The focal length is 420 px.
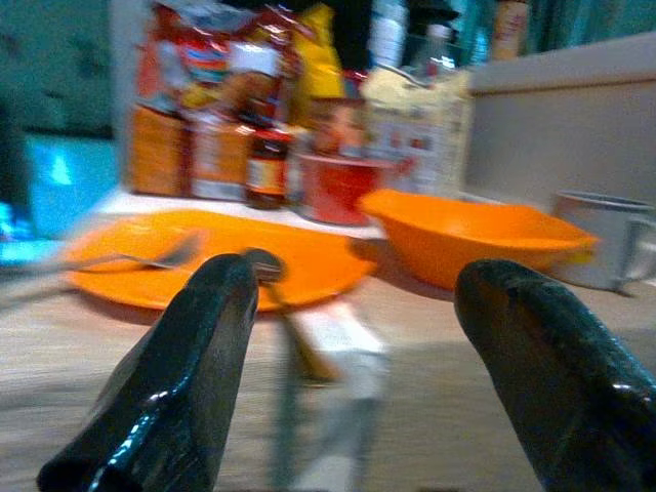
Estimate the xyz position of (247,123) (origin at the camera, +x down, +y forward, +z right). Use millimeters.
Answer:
(-179, 624, -120)

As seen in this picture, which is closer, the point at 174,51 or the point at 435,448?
the point at 435,448

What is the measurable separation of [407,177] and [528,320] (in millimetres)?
582

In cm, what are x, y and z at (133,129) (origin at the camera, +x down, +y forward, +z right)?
(-16.1, 59.0, -27.6)

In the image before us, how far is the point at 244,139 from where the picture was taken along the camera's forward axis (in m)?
0.62

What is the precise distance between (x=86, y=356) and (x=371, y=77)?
1.972ft

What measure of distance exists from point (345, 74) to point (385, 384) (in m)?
0.55

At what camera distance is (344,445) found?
27.4cm

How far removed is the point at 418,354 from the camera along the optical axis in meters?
0.26

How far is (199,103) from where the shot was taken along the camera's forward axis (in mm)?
600

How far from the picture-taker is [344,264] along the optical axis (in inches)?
14.30

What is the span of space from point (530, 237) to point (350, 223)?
0.757 feet

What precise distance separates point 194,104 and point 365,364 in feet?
1.62

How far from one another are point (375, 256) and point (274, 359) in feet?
0.54

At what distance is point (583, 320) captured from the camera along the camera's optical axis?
68mm

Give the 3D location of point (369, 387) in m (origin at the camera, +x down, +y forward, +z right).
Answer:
(0.089, 0.252, 0.026)

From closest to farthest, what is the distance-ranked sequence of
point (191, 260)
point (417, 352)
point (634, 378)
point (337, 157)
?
1. point (634, 378)
2. point (417, 352)
3. point (191, 260)
4. point (337, 157)

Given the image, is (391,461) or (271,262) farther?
(271,262)

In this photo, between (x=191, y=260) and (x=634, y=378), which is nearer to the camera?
(x=634, y=378)

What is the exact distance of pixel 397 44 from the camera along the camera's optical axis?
81.2cm

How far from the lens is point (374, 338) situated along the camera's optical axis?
0.26 meters

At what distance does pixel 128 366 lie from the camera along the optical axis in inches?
2.43

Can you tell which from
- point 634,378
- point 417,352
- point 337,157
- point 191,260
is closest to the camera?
point 634,378
